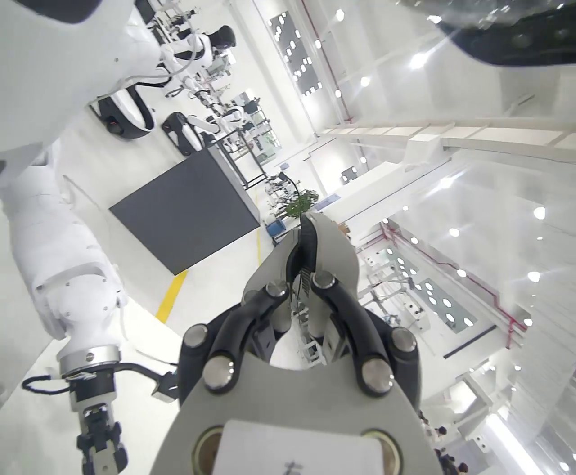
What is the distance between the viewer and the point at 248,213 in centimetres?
188.9

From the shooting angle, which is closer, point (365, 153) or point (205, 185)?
point (205, 185)

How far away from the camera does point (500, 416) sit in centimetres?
375.8

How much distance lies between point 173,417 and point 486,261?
5.730 metres

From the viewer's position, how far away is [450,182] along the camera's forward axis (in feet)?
13.766

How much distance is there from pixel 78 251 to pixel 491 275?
6115mm

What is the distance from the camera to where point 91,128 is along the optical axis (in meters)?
1.834

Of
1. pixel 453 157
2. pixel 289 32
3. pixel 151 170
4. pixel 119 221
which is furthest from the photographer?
pixel 289 32

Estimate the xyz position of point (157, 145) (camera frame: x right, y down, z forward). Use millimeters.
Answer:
(-1847, -1110, 2937)

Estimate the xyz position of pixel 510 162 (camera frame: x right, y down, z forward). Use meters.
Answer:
(3.198, -0.885, 2.905)

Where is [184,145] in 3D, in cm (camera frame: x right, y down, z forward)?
(-168.5, -127.6, 342.4)

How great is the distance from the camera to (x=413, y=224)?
593.1cm

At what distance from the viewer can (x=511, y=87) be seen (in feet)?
8.283

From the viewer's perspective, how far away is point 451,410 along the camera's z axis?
4067 millimetres

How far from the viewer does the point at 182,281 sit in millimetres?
2083

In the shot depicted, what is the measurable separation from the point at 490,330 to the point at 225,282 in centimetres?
604.0

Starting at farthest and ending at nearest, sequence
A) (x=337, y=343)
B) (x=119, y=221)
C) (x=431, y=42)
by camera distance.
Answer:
(x=431, y=42), (x=119, y=221), (x=337, y=343)

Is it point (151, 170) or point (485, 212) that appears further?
point (485, 212)

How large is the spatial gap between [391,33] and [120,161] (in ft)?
15.395

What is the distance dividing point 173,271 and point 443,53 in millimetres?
4714

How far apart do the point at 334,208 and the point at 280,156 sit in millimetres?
3191

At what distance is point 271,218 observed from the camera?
6.356 meters

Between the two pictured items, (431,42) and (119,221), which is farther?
(431,42)
